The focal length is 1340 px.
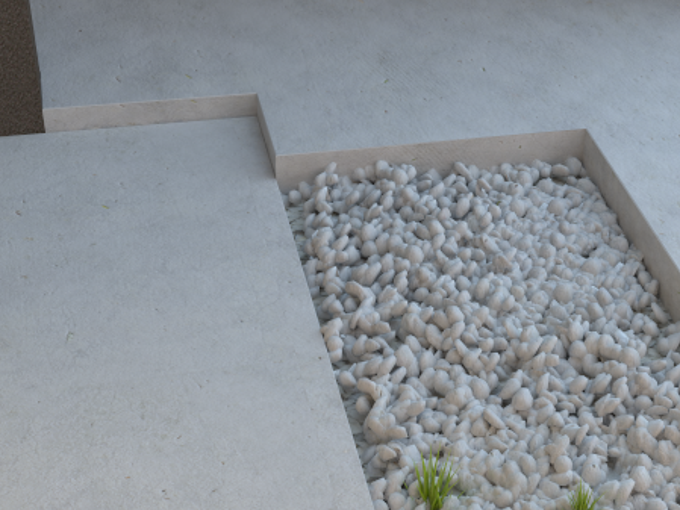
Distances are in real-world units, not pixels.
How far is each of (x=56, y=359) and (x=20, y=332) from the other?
109 mm

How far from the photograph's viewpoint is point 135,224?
9.11 ft

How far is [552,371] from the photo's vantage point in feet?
8.06

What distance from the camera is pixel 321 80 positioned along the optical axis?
3150mm

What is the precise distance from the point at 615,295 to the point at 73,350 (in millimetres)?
1045

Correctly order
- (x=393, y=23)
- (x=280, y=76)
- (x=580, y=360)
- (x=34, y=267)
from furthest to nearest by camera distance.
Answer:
(x=393, y=23) > (x=280, y=76) > (x=34, y=267) > (x=580, y=360)

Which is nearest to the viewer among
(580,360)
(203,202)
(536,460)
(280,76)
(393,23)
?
(536,460)

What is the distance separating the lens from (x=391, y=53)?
129 inches

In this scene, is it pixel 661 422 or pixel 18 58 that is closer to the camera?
pixel 661 422

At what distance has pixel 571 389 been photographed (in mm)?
2392

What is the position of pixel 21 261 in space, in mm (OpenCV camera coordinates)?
(-613, 13, 2670)

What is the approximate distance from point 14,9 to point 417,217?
94 centimetres

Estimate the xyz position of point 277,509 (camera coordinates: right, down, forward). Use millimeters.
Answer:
(-98, 407, 2142)

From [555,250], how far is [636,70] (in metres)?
0.72

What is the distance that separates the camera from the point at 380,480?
2198 mm

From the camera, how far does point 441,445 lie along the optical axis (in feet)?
7.49

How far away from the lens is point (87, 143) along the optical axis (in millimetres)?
3026

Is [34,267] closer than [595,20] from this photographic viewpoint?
Yes

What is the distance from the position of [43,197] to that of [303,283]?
614mm

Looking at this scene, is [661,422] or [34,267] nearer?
[661,422]

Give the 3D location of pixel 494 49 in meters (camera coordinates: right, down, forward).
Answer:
(0.38, -0.51, 3.30)

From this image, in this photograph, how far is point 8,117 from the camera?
3.02 meters

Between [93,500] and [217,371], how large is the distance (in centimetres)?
35
